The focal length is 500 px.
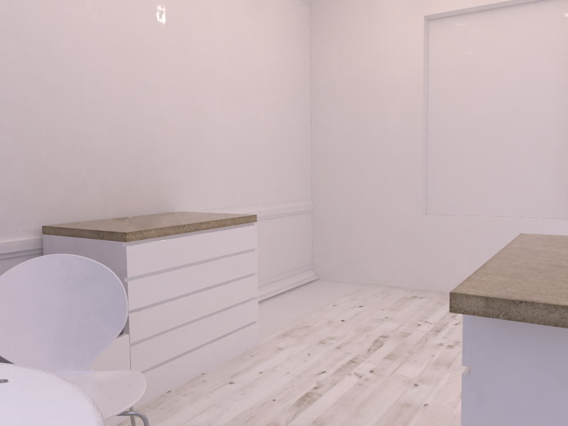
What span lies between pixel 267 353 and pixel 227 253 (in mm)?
683

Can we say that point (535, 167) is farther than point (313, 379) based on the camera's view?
Yes

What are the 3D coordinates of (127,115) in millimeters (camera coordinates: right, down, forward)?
(-983, -614, 3130)

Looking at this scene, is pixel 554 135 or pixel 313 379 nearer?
pixel 313 379

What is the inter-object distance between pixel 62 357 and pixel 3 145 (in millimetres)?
1330

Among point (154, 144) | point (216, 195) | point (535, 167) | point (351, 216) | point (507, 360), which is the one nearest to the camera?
point (507, 360)

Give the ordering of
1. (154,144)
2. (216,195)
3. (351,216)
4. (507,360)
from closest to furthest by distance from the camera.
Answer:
1. (507,360)
2. (154,144)
3. (216,195)
4. (351,216)

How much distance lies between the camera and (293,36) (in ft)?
15.7

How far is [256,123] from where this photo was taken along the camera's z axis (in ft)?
14.1

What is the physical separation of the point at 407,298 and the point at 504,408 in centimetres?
322

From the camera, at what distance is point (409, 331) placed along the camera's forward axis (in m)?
3.43

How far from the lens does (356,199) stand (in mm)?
4912

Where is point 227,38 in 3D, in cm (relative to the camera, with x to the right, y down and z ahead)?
(-45, -138, 393)

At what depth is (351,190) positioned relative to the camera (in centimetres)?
493

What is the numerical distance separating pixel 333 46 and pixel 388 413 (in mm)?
3677

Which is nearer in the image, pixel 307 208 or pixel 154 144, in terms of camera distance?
pixel 154 144

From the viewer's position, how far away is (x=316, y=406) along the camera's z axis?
236 cm

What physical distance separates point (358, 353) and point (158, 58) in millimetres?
2310

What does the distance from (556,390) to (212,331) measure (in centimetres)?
201

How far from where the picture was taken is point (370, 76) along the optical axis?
474cm

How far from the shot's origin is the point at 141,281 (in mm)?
2363

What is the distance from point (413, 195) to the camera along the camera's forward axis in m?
4.60

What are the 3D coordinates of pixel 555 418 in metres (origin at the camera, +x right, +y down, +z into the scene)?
(0.61, 0.46, 1.12)
